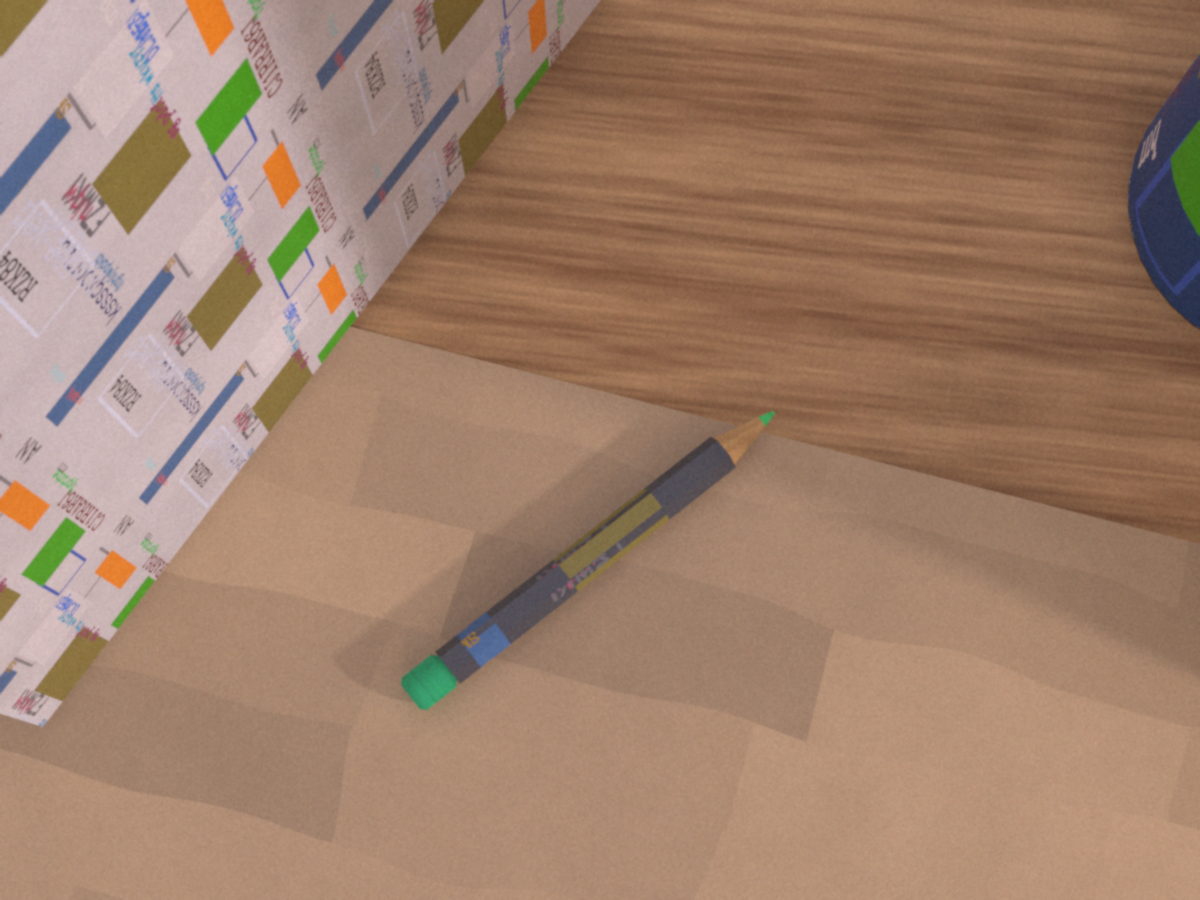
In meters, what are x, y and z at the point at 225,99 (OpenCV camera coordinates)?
(-0.055, -0.051, 0.318)

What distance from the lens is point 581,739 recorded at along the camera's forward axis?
0.438 metres

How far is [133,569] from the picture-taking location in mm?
425

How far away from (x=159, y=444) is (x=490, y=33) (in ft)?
0.327

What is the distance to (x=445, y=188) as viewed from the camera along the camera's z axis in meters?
0.453

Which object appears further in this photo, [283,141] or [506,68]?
[506,68]

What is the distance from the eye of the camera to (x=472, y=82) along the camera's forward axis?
423 millimetres

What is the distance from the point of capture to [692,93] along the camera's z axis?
1.538 ft

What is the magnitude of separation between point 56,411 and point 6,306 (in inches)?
1.70

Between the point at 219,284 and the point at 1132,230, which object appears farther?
the point at 1132,230

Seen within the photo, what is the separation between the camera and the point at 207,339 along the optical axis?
378 mm

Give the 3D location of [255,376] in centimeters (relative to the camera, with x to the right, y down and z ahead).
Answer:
(-6.6, -1.4, 41.7)

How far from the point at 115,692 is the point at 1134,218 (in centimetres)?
23.1

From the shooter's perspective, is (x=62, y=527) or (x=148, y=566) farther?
(x=148, y=566)

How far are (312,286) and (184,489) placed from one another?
47 mm

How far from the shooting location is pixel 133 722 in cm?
43.9

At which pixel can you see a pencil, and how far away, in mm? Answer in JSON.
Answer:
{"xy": [579, 564], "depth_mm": 438}

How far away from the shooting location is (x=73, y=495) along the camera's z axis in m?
0.367
